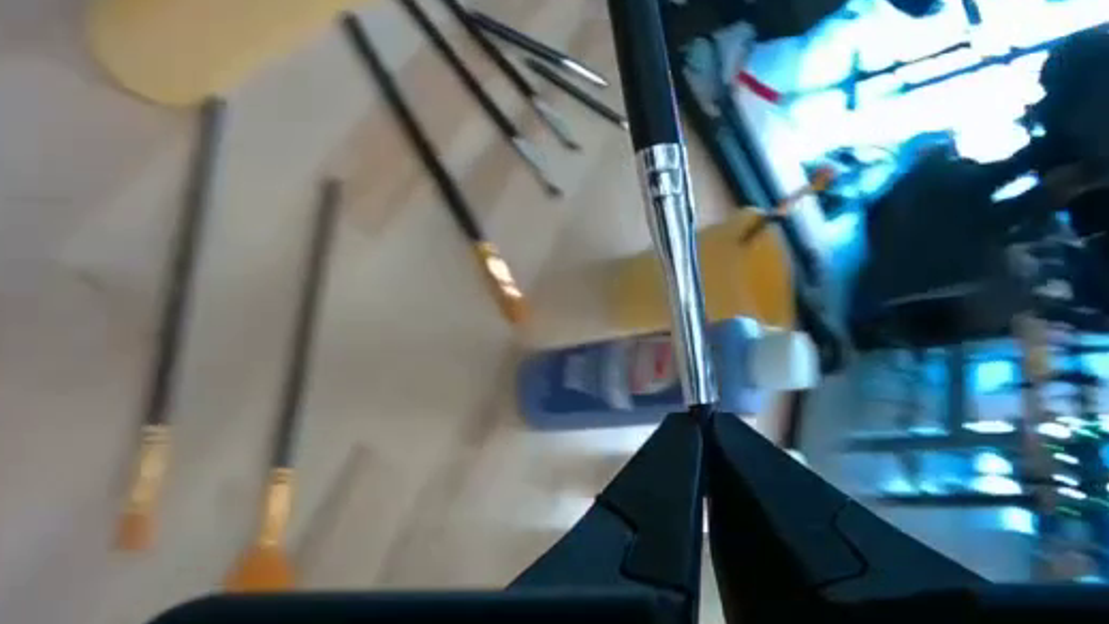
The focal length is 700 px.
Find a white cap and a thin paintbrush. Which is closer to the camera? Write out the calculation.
White cap: at (785, 357), depth ≈ 32.2 cm
Thin paintbrush: at (152, 451), depth ≈ 24.0 cm
Depths: 24.0 < 32.2
Closer to the camera: thin paintbrush
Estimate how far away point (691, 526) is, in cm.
7.0
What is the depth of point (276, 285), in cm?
28.8
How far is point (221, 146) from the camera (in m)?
0.277
